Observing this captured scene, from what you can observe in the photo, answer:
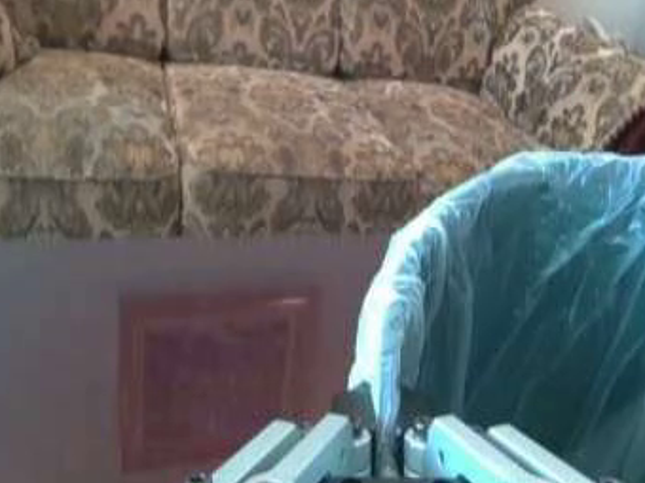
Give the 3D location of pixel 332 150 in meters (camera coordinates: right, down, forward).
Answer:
(0.025, -0.159, 1.422)

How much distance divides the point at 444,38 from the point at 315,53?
0.440 m

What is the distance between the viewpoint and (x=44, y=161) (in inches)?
48.06

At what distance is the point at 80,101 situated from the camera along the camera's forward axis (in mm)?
1382

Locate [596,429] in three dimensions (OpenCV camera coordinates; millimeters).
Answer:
(145, 74, 323)

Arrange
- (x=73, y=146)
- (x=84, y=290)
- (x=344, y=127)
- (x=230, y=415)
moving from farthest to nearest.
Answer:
(x=344, y=127), (x=73, y=146), (x=84, y=290), (x=230, y=415)

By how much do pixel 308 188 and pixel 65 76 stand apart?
61.9 centimetres

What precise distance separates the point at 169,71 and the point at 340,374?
109.6 centimetres

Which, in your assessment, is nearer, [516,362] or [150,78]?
[516,362]

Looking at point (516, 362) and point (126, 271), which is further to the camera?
point (126, 271)

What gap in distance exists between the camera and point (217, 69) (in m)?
1.730

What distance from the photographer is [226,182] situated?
1325 millimetres

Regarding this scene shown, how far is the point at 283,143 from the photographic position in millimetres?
1407

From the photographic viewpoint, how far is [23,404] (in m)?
0.668

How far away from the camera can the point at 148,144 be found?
1.318 m

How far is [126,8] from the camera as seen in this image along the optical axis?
5.517ft

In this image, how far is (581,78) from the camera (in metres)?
1.743

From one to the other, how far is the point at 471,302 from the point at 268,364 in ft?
1.660

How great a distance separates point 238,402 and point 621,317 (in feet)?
1.599

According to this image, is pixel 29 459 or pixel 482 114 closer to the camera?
pixel 29 459

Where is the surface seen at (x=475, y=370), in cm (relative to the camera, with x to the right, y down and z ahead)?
(7.8, 4.9, 31.2)

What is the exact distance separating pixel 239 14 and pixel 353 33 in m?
0.355

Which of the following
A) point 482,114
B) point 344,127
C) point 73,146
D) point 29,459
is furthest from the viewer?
point 482,114
